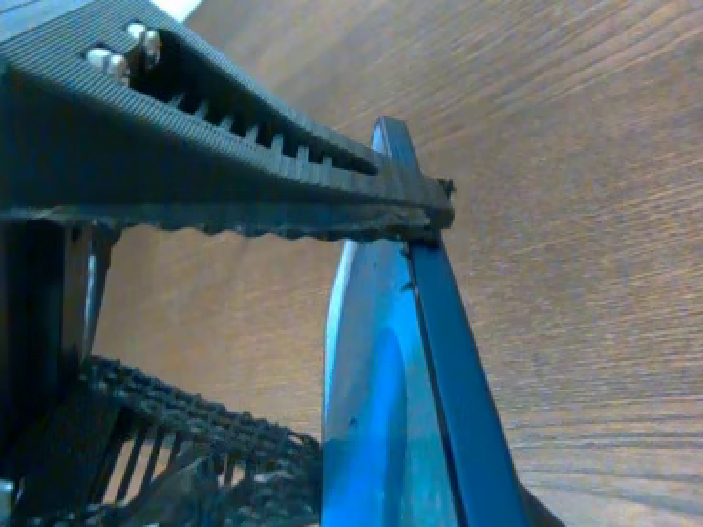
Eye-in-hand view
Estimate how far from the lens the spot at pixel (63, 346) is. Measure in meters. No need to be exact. 0.15 meters
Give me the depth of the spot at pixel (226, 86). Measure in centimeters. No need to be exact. 12 centimeters
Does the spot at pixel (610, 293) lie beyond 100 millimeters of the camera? yep
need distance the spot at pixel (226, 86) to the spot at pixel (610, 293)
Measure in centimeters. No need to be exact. 17 centimeters
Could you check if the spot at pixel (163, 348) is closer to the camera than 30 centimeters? nope
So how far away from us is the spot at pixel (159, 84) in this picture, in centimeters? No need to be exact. 11 centimeters
